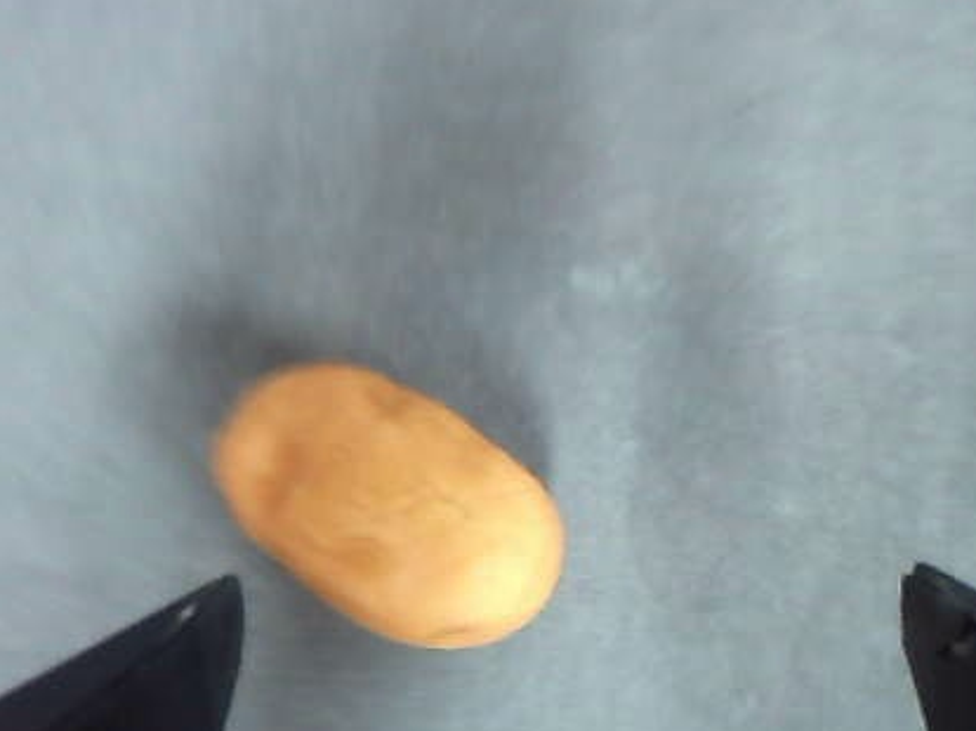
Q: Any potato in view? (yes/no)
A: Yes
